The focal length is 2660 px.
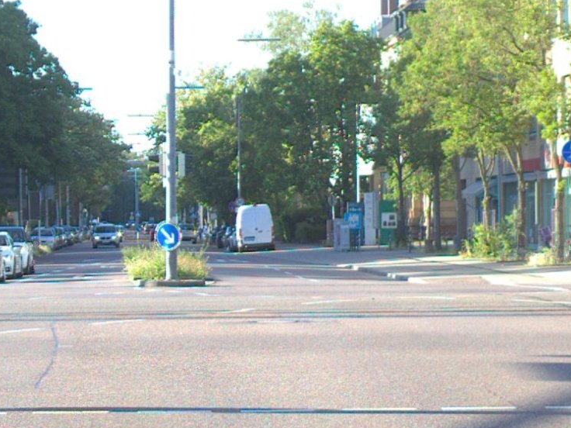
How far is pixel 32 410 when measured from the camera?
18.1 metres

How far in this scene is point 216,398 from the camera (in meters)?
19.3

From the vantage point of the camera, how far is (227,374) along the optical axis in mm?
21659

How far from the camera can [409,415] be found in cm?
1789

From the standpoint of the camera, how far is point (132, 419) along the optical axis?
17834 mm

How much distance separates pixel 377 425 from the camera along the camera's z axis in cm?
1733

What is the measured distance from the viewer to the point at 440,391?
777 inches

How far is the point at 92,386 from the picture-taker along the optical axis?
20.8m
